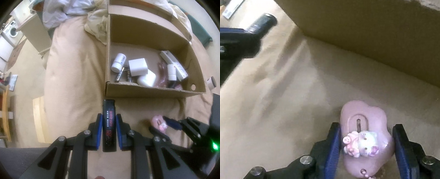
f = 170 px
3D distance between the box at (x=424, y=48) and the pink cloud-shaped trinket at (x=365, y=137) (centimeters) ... 6.5
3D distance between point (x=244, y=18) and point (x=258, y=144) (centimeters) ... 128.6
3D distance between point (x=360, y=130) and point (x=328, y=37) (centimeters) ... 9.8
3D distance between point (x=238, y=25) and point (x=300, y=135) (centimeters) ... 131.3
